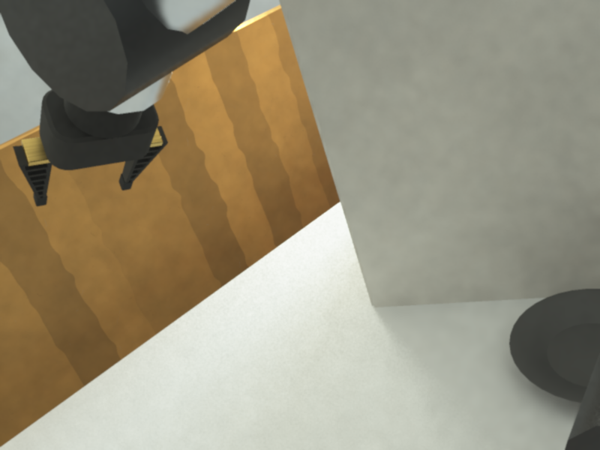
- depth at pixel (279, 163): 39.0 inches.
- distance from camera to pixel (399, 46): 21.2 inches.
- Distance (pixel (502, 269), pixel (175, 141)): 18.4 inches.
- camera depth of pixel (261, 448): 23.4 inches.
